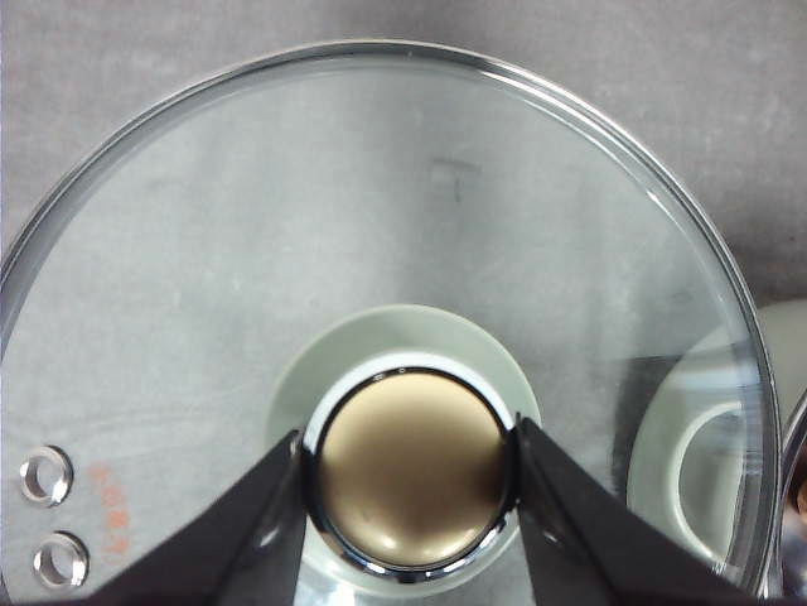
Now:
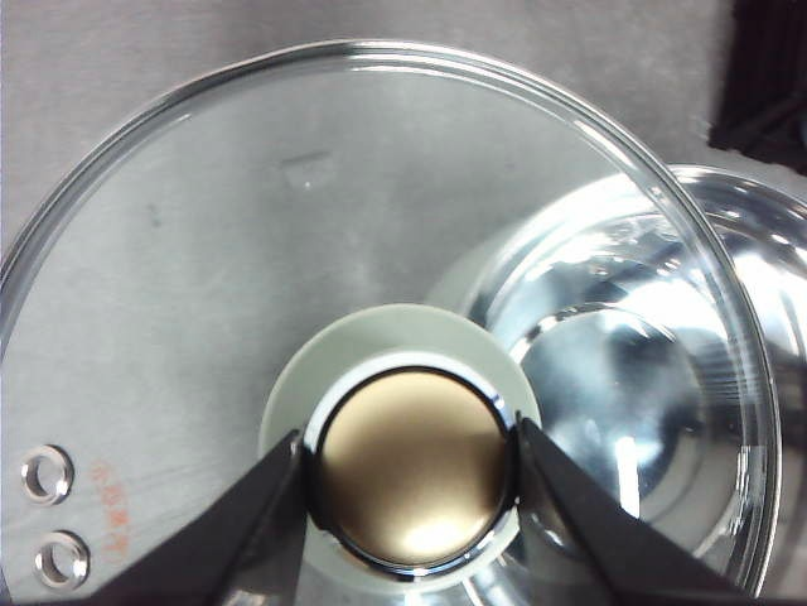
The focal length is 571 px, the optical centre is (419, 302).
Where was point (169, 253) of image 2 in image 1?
[462, 226]
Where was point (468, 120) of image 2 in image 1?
[764, 185]
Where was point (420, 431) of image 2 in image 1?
moved
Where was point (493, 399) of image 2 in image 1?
moved
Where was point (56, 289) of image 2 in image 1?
[360, 229]
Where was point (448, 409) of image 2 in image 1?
moved
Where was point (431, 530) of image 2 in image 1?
moved
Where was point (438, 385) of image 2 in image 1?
moved
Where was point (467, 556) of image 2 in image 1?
moved
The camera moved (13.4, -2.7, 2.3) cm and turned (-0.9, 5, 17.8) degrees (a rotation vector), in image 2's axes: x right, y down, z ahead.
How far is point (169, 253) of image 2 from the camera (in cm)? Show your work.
Match in image 1: (462, 226)
Lens distortion: small
Without the rotation = (462, 226) rotated by (0.9, -5, -17.8) degrees = (386, 215)
Shift in x = 386 − 169 = 217 px
Pixels from centre = 386 − 419 = -33 px
Depth = (focal length × move right − pixels from centre × move ahead) / shift = (571 × 13.4 − (-33) × 2.3) / 217 = (7651.4 − (-75.9)) / 217 = 7727.3 / 217 = 35.6 cm
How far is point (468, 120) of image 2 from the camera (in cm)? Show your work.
Match in image 1: (764, 185)
Lens distortion: small
Without the rotation = (764, 185) rotated by (0.9, -5, -17.8) degrees = (651, 92)
Shift in x = 651 − 468 = 183 px
Pixels from centre = 651 − 419 = 232 px
Depth = (focal length × move right − pixels from centre × move ahead) / shift = (571 × 13.4 − 232 × 2.3) / 183 = (7651.4 − 533.6) / 183 = 7117.8 / 183 = 38.9 cm
